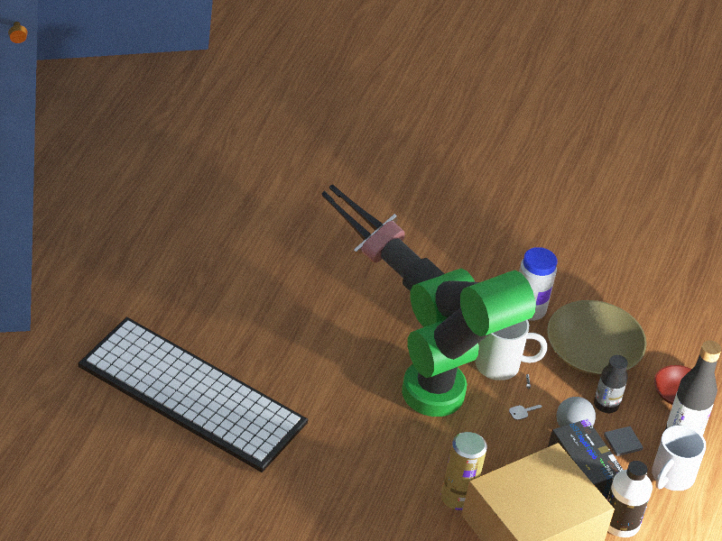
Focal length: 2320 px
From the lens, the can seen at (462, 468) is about 11.6 feet away.
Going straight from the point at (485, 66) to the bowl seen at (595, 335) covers 2.3 feet.
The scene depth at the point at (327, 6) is 14.6 feet.
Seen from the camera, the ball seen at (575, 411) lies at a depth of 12.2 feet.
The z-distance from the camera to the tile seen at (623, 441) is 12.3 feet.
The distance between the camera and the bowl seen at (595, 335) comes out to 12.8 feet.
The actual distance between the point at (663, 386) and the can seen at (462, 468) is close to 1.6 feet.
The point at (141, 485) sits 11.7 feet from the camera.
